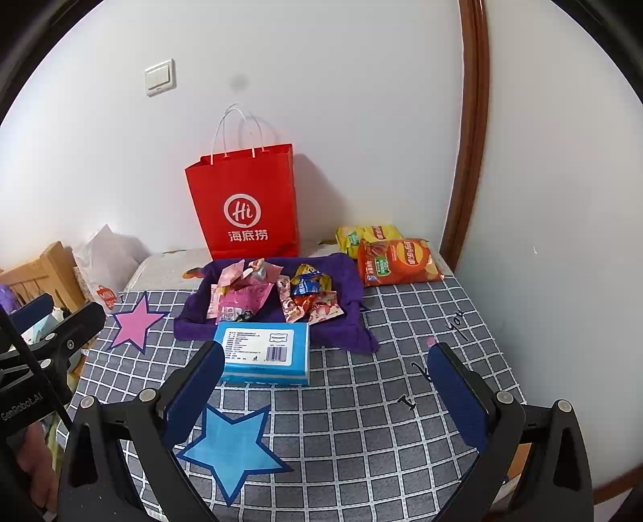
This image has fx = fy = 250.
> Depth of the spot at pixel <425, 246> from the viewer?
[1] 54.4 centimeters
[2] 199.5 centimeters
[3] 28.4 centimeters
[4] 104.1 centimeters
[1]
> Tell me how far into the scene the spot at pixel <283, 239> sits, measured from the camera.
[1] 121.2 centimeters
[2] 262.8 centimeters
[3] 55.9 centimeters
[3]
> hey which is further back, the spot at pixel <496, 124> or the spot at pixel <336, 385>
[1] the spot at pixel <496, 124>
[2] the spot at pixel <336, 385>
[1]
> which one is more distant the spot at pixel <392, 82> or the spot at pixel <354, 423>
[1] the spot at pixel <354, 423>
[2] the spot at pixel <392, 82>
[2]
> I'm checking: the spot at pixel <171, 284> further than 100 centimeters from the camera?
[1] No
[2] Yes
[1]
> how far apart the spot at pixel <392, 82> and the spot at pixel <354, 423>
[1] 130.5 centimeters
[2] 70.1 centimeters
[3] 37.7 centimeters
[4] 20.3 centimeters
[2]
